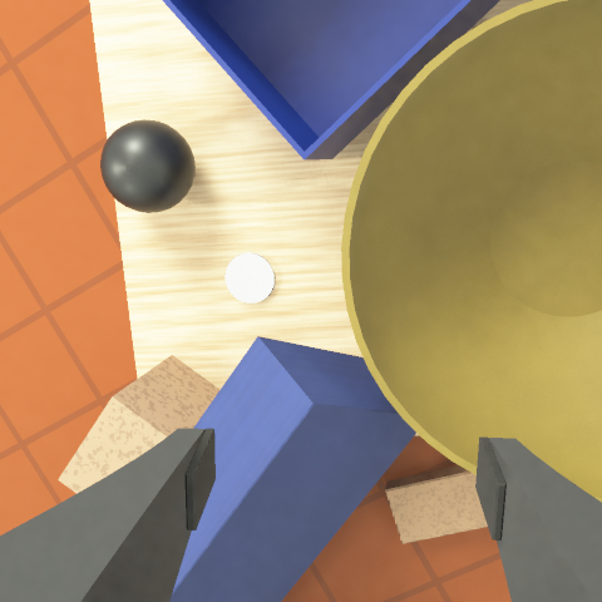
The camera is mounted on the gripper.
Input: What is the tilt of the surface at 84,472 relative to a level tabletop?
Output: 0 deg.
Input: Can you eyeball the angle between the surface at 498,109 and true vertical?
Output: 46 deg.
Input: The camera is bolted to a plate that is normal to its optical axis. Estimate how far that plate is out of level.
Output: 17 deg.
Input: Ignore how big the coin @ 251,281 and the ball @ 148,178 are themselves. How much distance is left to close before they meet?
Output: 3.5cm.
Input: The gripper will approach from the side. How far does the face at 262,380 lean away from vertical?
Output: 55 deg.
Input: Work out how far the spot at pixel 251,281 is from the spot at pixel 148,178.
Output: 6.8cm.
